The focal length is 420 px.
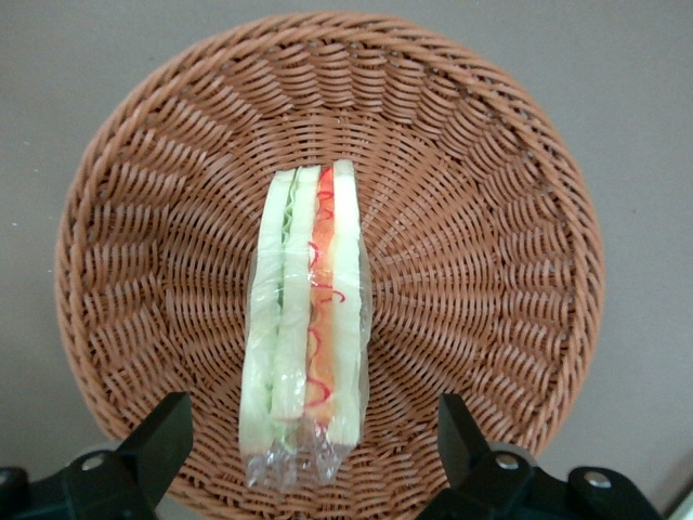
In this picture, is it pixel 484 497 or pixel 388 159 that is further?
pixel 388 159

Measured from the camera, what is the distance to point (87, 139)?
0.871ft

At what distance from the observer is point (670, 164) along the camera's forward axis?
0.881 ft

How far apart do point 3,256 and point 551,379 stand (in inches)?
13.81

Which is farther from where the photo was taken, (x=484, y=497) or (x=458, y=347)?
(x=458, y=347)

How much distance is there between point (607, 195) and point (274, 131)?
0.22m

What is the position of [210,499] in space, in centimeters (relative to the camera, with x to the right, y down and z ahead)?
(-8.1, 13.7, 24.5)

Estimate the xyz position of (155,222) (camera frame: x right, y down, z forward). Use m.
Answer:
(-0.118, -0.026, 0.255)

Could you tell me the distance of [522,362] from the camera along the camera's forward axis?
0.820 ft

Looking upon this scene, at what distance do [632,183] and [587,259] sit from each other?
92 millimetres

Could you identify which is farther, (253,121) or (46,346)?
(46,346)

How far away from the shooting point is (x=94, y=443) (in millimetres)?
296

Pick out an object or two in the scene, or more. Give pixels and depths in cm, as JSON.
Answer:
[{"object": "sandwich", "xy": [305, 324], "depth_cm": 17.6}, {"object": "basket", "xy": [486, 249], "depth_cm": 26.2}]

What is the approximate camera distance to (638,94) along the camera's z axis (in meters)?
0.26

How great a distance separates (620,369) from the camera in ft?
0.95

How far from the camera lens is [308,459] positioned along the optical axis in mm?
159

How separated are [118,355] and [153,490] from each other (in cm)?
14.9

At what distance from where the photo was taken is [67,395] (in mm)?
291
